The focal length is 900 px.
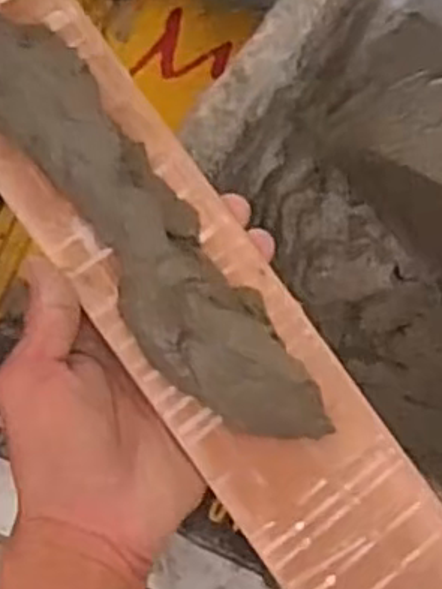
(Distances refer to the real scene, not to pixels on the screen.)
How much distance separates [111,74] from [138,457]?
0.18m

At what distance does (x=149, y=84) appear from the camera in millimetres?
739

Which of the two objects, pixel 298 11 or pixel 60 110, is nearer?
pixel 60 110

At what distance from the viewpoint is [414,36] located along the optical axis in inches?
28.42

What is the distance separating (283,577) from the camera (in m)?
0.38

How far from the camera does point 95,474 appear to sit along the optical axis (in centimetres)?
36.3

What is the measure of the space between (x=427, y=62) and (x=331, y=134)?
0.10m

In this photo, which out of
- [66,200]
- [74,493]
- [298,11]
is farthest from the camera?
[298,11]

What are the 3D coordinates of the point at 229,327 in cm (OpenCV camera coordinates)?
(0.4, 1.4, 37.2)

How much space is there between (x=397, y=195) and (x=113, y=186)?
0.25 m

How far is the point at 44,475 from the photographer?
35.5cm

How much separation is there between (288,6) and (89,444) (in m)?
0.33

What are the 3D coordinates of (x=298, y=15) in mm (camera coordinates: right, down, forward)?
(49, -172, 575)

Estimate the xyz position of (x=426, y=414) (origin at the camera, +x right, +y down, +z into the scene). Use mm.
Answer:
(138, 80, 598)

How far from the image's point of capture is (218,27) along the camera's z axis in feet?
2.49

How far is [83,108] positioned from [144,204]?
46 mm

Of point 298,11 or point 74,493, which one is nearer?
point 74,493

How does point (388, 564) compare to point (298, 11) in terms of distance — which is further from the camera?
point (298, 11)

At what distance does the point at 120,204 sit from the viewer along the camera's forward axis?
380 millimetres

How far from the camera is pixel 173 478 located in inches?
15.01

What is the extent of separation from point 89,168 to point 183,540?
31.3 centimetres

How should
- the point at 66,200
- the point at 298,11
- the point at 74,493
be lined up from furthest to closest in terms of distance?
the point at 298,11 > the point at 66,200 > the point at 74,493

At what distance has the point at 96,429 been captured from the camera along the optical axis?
371 millimetres
